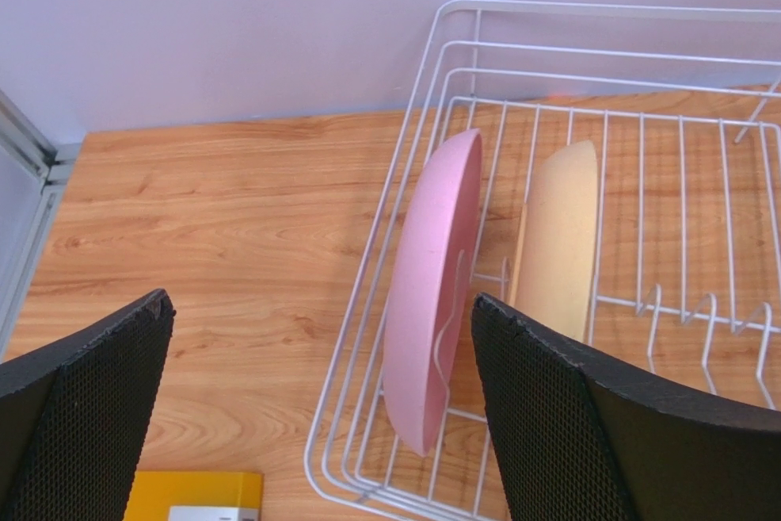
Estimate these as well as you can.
1. How far across, left or right, is the tan-yellow plate at (558, 241) from the jaws?
Right by 10.4 cm
2. the depth at the tan-yellow plate at (558, 241)?
22.5 cm
3. Determine if the pink plate at (432, 296) is positioned left of the end effector. Reply YES or NO.
NO
